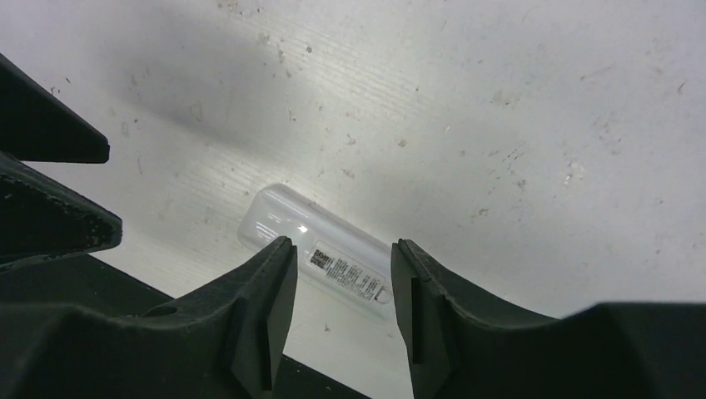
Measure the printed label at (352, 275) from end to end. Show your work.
True size ≈ 5.6 cm
Opposite edges: (311, 251), (380, 291)
Apparent size = sqrt((380 - 311)^2 + (291 - 251)^2) = 80 px
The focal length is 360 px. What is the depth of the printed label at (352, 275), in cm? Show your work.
Distance = focal length * true size / apparent size = 360 * 5.6 / 80 = 25.2 cm
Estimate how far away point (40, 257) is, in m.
0.123
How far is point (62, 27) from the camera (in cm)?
26.6
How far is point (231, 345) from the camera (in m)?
0.070
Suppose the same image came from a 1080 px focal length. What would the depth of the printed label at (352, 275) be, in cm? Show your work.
Distance = focal length * true size / apparent size = 1080 * 5.6 / 80 = 75.6 cm
